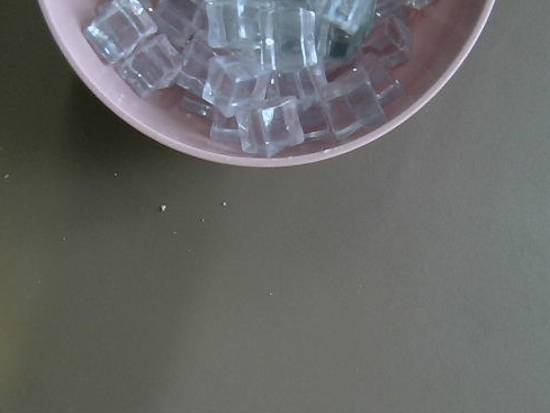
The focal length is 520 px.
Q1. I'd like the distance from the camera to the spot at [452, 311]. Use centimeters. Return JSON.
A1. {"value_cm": 31.8}

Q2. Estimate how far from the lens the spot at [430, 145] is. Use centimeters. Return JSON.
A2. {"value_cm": 31.7}

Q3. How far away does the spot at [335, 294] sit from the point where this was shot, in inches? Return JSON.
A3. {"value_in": 12.5}

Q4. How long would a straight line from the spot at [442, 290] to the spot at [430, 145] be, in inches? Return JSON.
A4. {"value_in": 3.5}

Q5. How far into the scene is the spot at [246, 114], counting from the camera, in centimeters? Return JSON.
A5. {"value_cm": 24.0}

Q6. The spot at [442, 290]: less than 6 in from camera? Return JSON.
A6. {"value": false}

